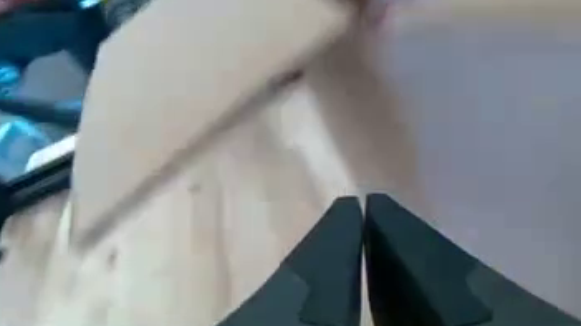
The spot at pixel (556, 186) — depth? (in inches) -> The depth is 8.6 inches.
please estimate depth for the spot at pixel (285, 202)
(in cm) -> The spot at pixel (285, 202) sits about 55.7 centimetres away.
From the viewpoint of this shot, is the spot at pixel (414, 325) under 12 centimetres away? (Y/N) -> Y
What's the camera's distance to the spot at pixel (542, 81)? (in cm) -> Somewhere near 18.7 centimetres.
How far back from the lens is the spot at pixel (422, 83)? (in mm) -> 178 millimetres or so.
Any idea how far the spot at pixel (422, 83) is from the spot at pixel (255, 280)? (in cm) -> Estimated: 34.5 centimetres.
